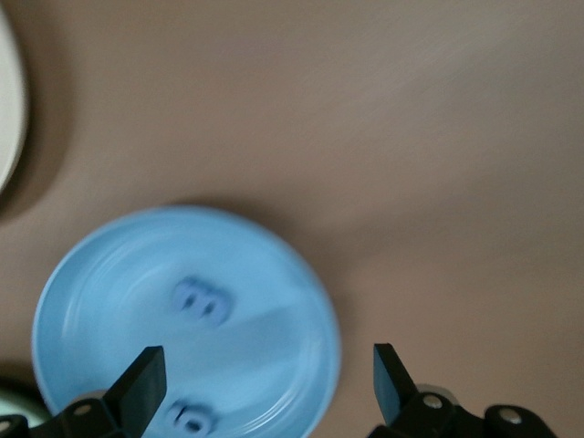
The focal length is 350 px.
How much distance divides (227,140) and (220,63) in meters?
0.04

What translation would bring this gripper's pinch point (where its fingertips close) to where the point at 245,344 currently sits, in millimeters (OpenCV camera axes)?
(-20, 20, 63)

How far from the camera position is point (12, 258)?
228mm

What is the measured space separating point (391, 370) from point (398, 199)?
0.396 ft

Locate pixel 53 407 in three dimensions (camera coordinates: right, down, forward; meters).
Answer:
(-0.152, 0.118, 0.221)

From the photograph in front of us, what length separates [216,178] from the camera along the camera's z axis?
0.713 ft

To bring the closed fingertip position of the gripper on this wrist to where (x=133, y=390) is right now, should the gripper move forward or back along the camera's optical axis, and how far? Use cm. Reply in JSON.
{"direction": "back", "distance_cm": 4.5}

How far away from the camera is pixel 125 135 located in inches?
8.38

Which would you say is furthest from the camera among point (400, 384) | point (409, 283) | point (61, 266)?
point (409, 283)

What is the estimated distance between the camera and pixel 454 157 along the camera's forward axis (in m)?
0.21

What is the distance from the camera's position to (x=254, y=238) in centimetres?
21.2

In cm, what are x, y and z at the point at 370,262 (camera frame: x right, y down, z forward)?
(4.9, 2.7, 22.8)

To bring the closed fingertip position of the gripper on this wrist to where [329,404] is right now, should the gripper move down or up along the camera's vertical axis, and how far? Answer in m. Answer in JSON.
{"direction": "down", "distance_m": 0.070}

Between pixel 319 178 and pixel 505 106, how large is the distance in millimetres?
119

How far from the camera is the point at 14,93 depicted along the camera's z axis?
20.4 cm

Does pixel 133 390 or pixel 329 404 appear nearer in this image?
pixel 133 390

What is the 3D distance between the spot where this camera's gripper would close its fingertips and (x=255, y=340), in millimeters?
66

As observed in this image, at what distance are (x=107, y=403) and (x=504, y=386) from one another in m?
0.25

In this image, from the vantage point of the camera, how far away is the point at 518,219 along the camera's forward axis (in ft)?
0.73

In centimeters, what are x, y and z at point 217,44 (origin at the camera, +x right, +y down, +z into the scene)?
(-4.4, -10.2, 20.3)

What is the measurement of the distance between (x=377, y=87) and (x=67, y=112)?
0.19 m

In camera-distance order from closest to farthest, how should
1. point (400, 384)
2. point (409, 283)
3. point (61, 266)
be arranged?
point (400, 384), point (61, 266), point (409, 283)

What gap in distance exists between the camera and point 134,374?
0.12 m

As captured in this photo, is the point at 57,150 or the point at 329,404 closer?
the point at 57,150

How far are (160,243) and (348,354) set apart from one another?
14.3cm

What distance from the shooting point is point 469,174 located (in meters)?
0.22

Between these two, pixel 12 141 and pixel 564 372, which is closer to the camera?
pixel 12 141
